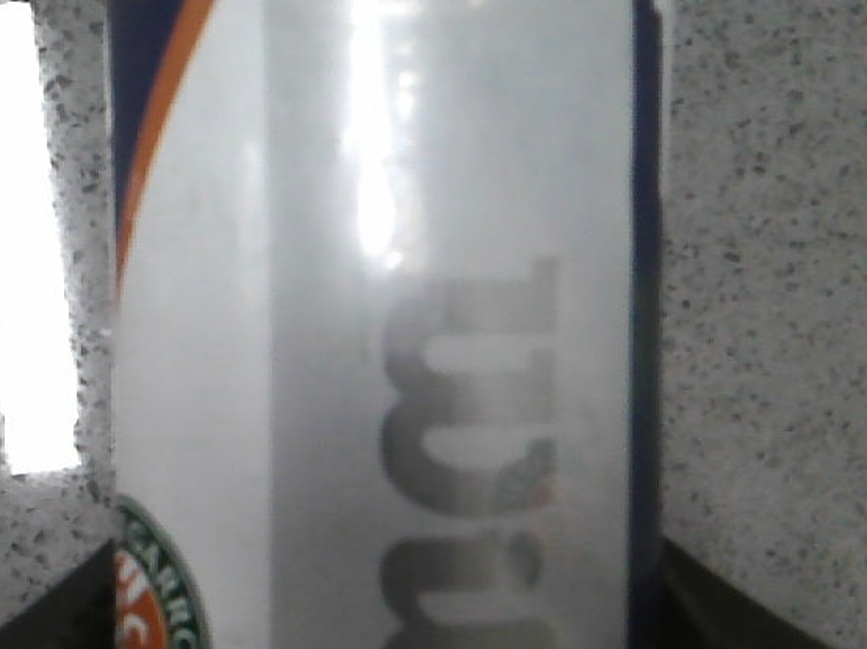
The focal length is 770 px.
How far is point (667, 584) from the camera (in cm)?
8.9
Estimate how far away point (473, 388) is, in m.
0.070
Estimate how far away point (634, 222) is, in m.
0.075
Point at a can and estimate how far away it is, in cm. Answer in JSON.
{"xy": [385, 421], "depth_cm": 6.9}
